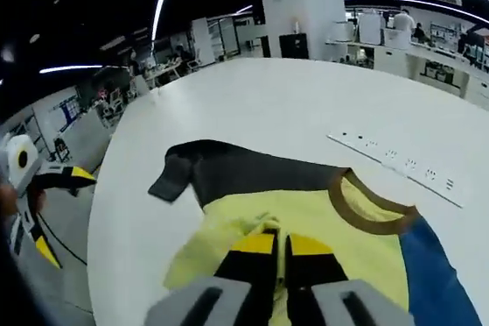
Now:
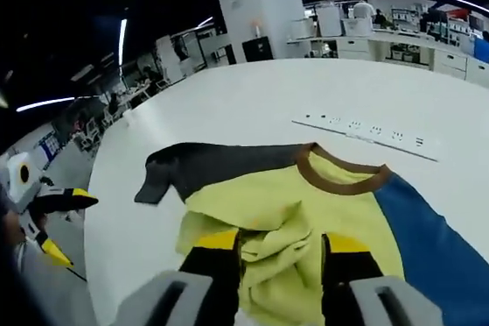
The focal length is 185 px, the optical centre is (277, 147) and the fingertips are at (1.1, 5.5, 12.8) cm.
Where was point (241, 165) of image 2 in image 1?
[270, 178]
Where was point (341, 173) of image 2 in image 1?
[370, 207]
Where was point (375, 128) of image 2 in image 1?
[410, 161]
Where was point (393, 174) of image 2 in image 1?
[421, 219]
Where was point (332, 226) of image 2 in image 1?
[352, 263]
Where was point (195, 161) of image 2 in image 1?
[220, 164]
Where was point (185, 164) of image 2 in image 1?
[209, 165]
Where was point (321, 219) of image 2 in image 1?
[342, 254]
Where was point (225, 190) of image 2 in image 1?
[249, 203]
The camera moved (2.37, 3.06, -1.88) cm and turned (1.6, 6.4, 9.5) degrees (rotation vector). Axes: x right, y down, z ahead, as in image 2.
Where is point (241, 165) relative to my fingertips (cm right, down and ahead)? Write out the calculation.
Match in image 1: (270, 178)
Lens distortion: small
Without the rotation = (270, 178) rotated by (-1.6, -6.4, -9.5) degrees = (255, 186)
Disparity in y = 186 - 165 = 21 px
Pixels from centre = 186 - 147 = 39 px
Depth = (focal length * move down - pixels from centre * move ahead) / disparity = (185 * 3.06 - 39 * (-1.88)) / 21 = (566.1 - (-73.32)) / 21 = 639.42 / 21 = 30.4 cm
Right of the camera ≈ -6.1 cm
Down from the camera ≈ 3.0 cm
From the fingertips = (right, down, depth) - fingertips = (-6.1, 3.0, 30.4) - (1.1, 5.5, 12.8) = (-7.2, -2.5, 17.6) cm
If I closed now, would that point be between the fingertips? no
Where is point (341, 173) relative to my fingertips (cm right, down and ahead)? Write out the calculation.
Match in image 1: (370, 207)
Lens distortion: too large to triangulate
Depth by eye ≈ 24.0 cm
Right of the camera ≈ 8.8 cm
Down from the camera ≈ 3.5 cm
From the fingertips = (right, down, depth) - fingertips = (8.8, 3.5, 24.0) - (1.1, 5.5, 12.8) = (7.7, -2.0, 11.2) cm
If I closed now, would that point be between the fingertips? no
